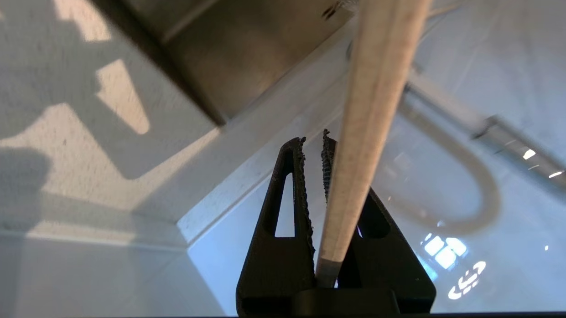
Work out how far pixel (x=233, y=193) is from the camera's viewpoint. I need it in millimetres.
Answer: approximately 466 mm
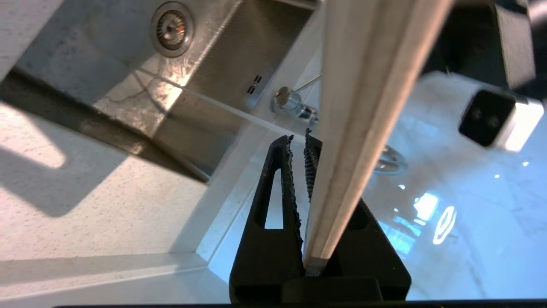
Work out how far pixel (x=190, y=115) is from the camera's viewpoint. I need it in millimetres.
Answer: approximately 670 mm
